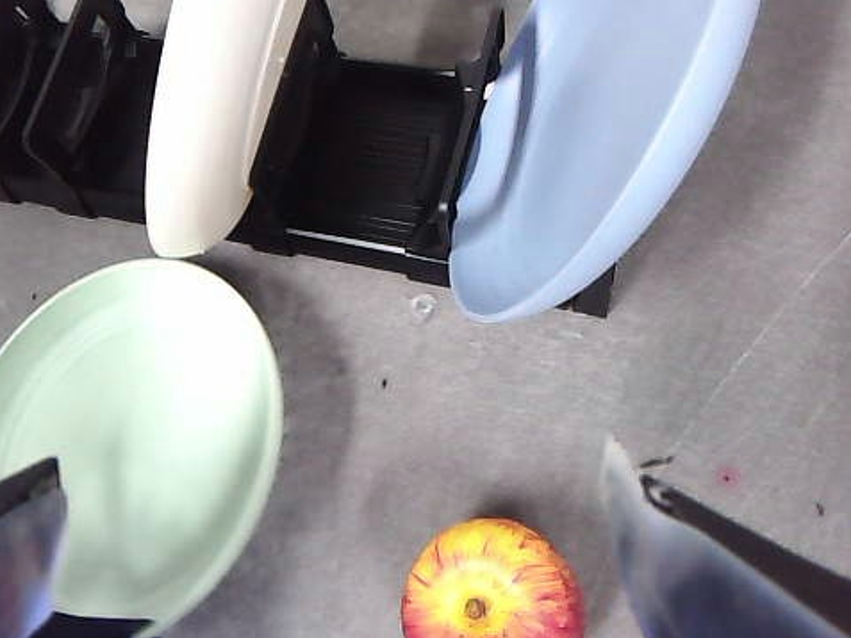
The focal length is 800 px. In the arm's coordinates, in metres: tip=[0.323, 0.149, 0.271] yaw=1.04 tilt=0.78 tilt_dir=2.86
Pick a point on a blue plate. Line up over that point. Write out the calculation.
Blue plate: pixel (612, 98)
Spot straight below the gripper: (454, 574)
Offset right in the picture ≈ 0.073 m
Offset up in the picture ≈ 0.173 m
Picture right, in the arm's axes = (cos(yaw), sin(yaw)) = (cos(1.04), sin(1.04)) = (0.506, 0.862)
Picture up, in the arm's axes = (-sin(yaw), cos(yaw)) = (-0.862, 0.506)
Move = offset right × picture right + offset up × picture up = 0.073 × (0.506, 0.862) + 0.173 × (-0.862, 0.506) = (-0.112, 0.150) m
Goal = tip + move = (0.323, 0.149) + (-0.112, 0.150) = (0.211, 0.299) m
Distance to move = √((-0.112)² + 0.150²) = 0.187 m
Lined up before moving (within 0.02 m)? 0.187 ≥ 0.02, so no
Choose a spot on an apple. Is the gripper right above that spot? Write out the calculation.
Apple: pixel (491, 615)
Spot straight below the gripper: (454, 574)
Offset right in the picture ≈ 0.013 m
Offset up in the picture ≈ -0.014 m
Picture right, in the arm's axes = (cos(yaw), sin(yaw)) = (cos(1.04), sin(1.04)) = (0.506, 0.862)
Picture up, in the arm's axes = (-sin(yaw), cos(yaw)) = (-0.862, 0.506)
Move = offset right × picture right + offset up × picture up = 0.013 × (0.506, 0.862) + (-0.014) × (-0.862, 0.506) = (0.019, 0.004) m
Goal = tip + move = (0.323, 0.149) + (0.019, 0.004) = (0.342, 0.153) m
Distance to move = √(0.019² + 0.004²) = 0.019 m
Lined up (within 0.02 m)? 0.019 < 0.02, so yes
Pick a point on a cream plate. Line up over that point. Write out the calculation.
Cream plate: pixel (223, 70)
Spot straight below the gripper: (454, 574)
Offset right in the picture ≈ -0.062 m
Offset up in the picture ≈ 0.159 m
Picture right, in the arm's axes = (cos(yaw), sin(yaw)) = (cos(1.04), sin(1.04)) = (0.506, 0.862)
Picture up, in the arm's axes = (-sin(yaw), cos(yaw)) = (-0.862, 0.506)
Move = offset right × picture right + offset up × picture up = -0.062 × (0.506, 0.862) + 0.159 × (-0.862, 0.506) = (-0.168, 0.027) m
Goal = tip + move = (0.323, 0.149) + (-0.168, 0.027) = (0.155, 0.176) m
Distance to move = √((-0.168)² + 0.027²) = 0.170 m
Lined up before moving (within 0.02 m)? 0.170 ≥ 0.02, so no
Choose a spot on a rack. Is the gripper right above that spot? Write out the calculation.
Rack: pixel (363, 134)
Spot straight below the gripper: (454, 574)
Offset right in the picture ≈ -0.044 m
Offset up in the picture ≈ 0.234 m
Picture right, in the arm's axes = (cos(yaw), sin(yaw)) = (cos(1.04), sin(1.04)) = (0.506, 0.862)
Picture up, in the arm's axes = (-sin(yaw), cos(yaw)) = (-0.862, 0.506)
Move = offset right × picture right + offset up × picture up = -0.044 × (0.506, 0.862) + 0.234 × (-0.862, 0.506) = (-0.224, 0.080) m
Goal = tip + move = (0.323, 0.149) + (-0.224, 0.080) = (0.099, 0.229) m
Distance to move = √((-0.224)² + 0.080²) = 0.238 m
Lined up (within 0.02 m)? 0.238 ≥ 0.02, so no
